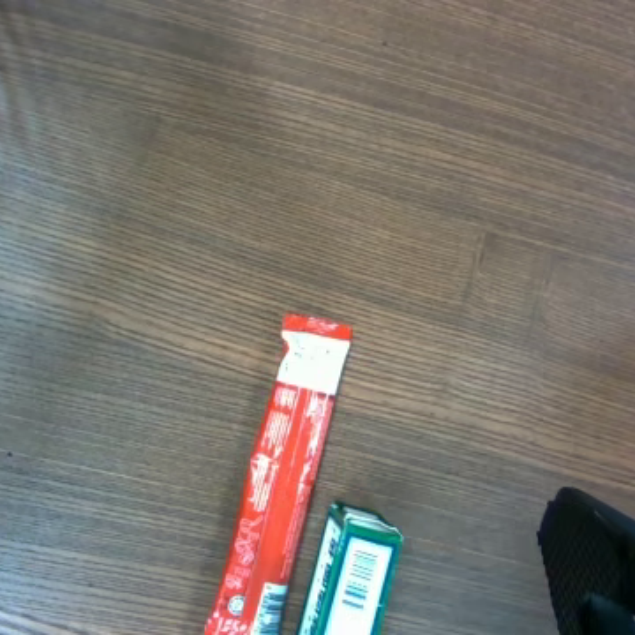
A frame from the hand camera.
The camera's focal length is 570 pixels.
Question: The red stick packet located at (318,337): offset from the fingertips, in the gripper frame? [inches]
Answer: right by 1 in, down by 2 in, forward by 6 in

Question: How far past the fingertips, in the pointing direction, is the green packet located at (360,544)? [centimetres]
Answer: approximately 9 cm

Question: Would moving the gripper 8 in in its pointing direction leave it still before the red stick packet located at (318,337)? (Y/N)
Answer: N

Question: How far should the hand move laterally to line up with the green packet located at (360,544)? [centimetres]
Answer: right by 4 cm

